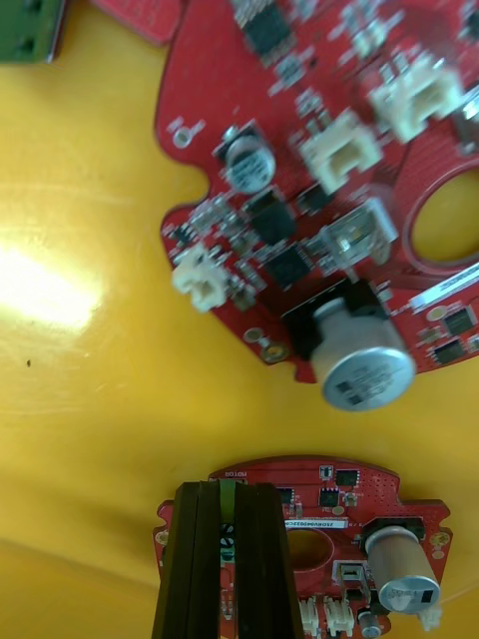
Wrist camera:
What depth would a depth sensor at the camera report for the board @ (299, 477) (millimetres)? Just the number. -> 108
What's the distance to the surface at (337, 338) from the camera position (millimetres)? Just the number. -> 65
How far does the surface at (66, 204) lie from the point of view of this shot (millimetres)? Just the number. -> 72
the surface at (119, 225) vs the surface at (306, 597), which is further away -> surface at (306, 597)
Which is the more faraway one, the surface at (334, 367) or the surface at (69, 308)? -> surface at (69, 308)
Compute the depth of the surface at (202, 383) in camera coordinates. (Unit: millimetres) Just the number. -> 94
How far is the surface at (119, 225) away from the board @ (299, 477) (millimetres)? Just the number. -> 82
